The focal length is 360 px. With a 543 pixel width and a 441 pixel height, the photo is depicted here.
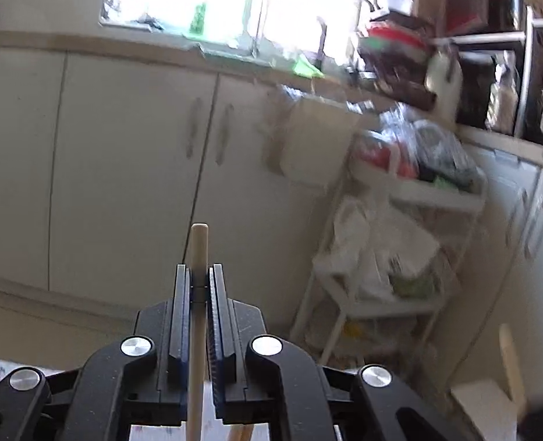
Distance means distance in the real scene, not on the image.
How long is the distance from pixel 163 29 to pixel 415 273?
1.210 meters

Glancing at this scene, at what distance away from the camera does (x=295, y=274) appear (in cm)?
100.1

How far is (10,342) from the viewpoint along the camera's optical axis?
2.387 feet

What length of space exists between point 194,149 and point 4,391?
2.664ft

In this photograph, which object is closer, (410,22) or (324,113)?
(324,113)

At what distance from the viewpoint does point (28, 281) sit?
85.7 centimetres

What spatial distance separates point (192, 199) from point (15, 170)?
1.555 ft

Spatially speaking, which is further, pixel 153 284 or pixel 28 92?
pixel 153 284

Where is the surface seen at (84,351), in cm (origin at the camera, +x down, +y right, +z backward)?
(36.7, -48.1, -82.5)

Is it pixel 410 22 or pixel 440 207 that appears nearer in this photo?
pixel 440 207

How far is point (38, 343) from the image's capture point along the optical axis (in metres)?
0.775

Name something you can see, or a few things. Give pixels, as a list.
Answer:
- wooden chopstick (197,249)

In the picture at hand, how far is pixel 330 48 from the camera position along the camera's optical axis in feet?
4.700

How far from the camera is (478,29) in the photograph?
102.9 centimetres

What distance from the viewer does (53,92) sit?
2.280ft

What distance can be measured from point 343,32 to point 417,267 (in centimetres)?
114.8

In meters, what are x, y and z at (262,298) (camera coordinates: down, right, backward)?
(0.223, -0.022, -1.015)

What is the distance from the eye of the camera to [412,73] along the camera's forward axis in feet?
3.675
